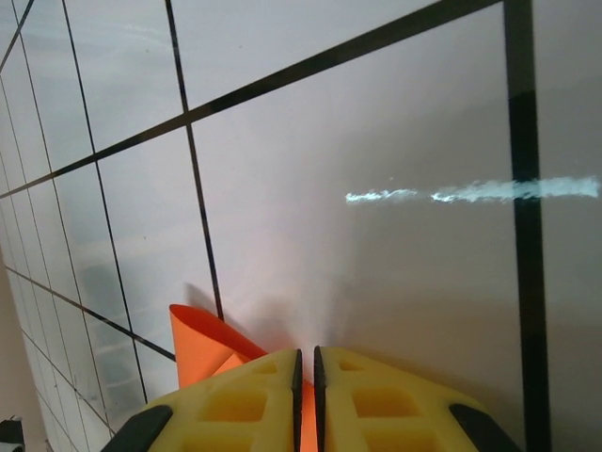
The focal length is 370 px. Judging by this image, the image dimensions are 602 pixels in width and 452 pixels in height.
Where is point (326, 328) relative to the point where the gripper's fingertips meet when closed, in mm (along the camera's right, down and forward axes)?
(5, -9, 5)

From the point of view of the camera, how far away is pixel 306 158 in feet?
0.300

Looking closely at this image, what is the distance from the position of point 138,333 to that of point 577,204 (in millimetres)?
204

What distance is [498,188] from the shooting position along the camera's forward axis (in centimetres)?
6.3

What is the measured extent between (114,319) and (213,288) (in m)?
0.129

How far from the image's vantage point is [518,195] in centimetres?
6.0

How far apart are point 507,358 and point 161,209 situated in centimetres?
13.2

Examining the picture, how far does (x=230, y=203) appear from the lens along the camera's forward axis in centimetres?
11.7

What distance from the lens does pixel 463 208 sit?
0.067 meters

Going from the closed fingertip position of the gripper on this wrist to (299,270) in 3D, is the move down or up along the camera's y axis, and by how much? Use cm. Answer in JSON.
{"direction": "up", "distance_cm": 2.3}

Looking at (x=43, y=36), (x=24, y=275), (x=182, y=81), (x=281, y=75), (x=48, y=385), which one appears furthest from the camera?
(x=48, y=385)

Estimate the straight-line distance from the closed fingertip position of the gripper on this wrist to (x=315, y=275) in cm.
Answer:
2.3

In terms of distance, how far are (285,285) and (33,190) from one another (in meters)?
0.317

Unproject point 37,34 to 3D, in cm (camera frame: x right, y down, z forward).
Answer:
(-16.0, -11.9, 22.4)

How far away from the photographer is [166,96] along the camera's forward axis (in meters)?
0.132

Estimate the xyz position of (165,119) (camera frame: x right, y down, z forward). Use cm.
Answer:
(-5.0, -4.1, 13.6)

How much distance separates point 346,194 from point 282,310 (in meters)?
0.043

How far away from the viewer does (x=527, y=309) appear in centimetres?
6.3

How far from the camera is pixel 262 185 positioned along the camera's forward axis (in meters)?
0.105

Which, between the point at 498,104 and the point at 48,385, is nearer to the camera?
the point at 498,104

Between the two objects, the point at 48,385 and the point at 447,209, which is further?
the point at 48,385

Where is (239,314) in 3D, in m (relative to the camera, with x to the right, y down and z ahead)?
(-0.021, 0.029, 0.127)

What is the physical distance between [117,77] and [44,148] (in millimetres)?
153

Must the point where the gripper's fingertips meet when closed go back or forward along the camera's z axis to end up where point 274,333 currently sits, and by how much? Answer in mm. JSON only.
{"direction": "forward", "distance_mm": 22}

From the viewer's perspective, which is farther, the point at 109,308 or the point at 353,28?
the point at 109,308

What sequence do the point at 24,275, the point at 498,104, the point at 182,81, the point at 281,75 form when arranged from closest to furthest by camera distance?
the point at 498,104 → the point at 281,75 → the point at 182,81 → the point at 24,275

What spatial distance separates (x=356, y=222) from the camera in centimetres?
8.5
